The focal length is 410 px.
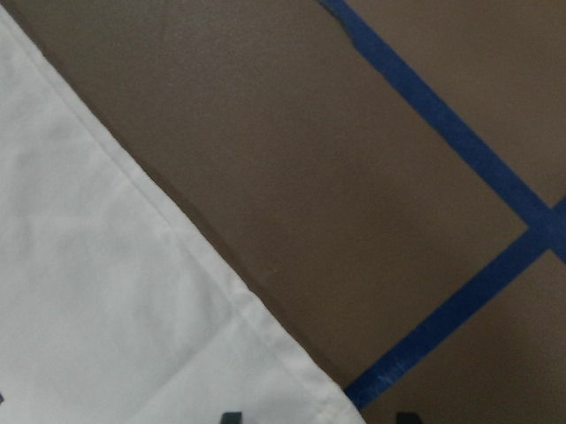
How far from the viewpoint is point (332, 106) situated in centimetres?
16.3

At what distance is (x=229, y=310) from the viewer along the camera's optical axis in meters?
0.16

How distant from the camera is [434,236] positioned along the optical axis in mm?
154

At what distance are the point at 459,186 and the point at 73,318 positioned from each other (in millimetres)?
161

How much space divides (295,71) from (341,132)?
1.24 inches

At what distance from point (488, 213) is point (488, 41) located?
66 millimetres

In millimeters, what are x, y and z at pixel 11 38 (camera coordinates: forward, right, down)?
(180, -121, -76)

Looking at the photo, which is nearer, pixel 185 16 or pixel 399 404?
pixel 399 404

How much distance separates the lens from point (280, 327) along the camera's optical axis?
0.16 m

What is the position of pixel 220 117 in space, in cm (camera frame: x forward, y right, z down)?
(16.8, -2.6, -3.8)

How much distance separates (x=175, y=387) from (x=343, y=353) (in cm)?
6.7

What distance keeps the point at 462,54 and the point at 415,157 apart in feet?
0.14

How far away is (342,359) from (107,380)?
0.308 feet

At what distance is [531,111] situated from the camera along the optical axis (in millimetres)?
153

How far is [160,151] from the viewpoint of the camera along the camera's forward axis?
17.0cm

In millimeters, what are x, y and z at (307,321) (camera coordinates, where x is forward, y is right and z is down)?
(158, 9, 43)

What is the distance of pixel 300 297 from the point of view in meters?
0.16

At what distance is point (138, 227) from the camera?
0.548 ft

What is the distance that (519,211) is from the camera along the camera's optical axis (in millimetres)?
151
